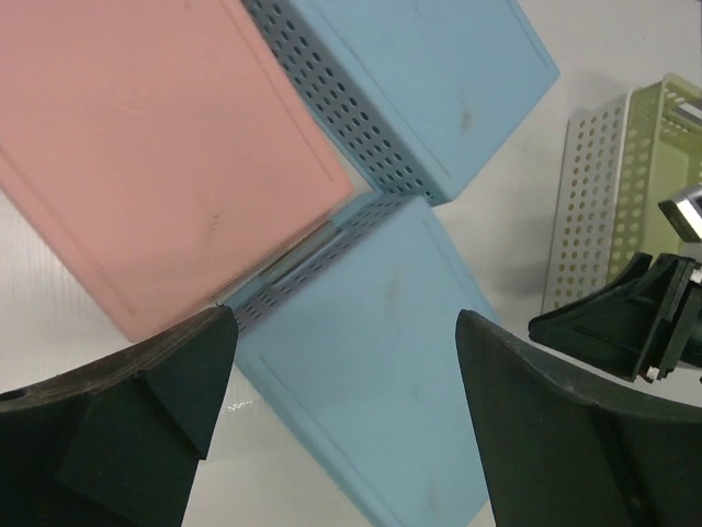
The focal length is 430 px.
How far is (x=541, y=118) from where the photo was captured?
1.680 ft

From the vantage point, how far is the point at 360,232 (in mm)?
350

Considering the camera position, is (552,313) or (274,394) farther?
(552,313)

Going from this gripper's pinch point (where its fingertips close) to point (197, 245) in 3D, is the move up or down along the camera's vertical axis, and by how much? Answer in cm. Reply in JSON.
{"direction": "up", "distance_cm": 3.4}

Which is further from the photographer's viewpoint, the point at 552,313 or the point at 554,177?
the point at 554,177

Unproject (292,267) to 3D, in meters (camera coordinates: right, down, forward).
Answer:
(-0.053, -0.004, 0.368)

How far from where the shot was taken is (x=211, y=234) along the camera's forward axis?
294 mm

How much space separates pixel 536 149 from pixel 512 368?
479 millimetres

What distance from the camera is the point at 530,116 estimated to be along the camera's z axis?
50.6 centimetres

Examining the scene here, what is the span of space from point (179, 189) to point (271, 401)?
0.530 feet

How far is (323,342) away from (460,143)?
8.08 inches

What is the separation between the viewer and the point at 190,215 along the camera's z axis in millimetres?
290

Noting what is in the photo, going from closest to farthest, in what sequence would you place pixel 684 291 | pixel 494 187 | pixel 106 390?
pixel 106 390 → pixel 684 291 → pixel 494 187

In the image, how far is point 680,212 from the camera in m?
0.328

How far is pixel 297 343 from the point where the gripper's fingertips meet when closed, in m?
0.170

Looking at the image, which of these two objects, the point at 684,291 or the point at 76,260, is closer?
the point at 76,260

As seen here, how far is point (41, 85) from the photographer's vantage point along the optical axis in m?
0.259

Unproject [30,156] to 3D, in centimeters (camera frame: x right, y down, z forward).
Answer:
(-19.7, -7.0, 25.7)

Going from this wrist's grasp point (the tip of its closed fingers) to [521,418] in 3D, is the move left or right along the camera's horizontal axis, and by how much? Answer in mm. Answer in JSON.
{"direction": "right", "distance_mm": 41}

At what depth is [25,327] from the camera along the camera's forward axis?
12.52 inches

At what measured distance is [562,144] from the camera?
0.525m

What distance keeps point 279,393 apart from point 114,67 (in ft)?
0.802

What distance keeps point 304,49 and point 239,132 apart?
0.098 meters

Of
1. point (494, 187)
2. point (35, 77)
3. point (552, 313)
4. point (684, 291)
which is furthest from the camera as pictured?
point (494, 187)

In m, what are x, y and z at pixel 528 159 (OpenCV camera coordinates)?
(0.205, -0.132, 0.503)

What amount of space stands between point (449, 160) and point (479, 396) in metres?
0.278

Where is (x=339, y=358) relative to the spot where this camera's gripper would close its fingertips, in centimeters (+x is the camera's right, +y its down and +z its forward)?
(-0.7, 4.9, 17.4)
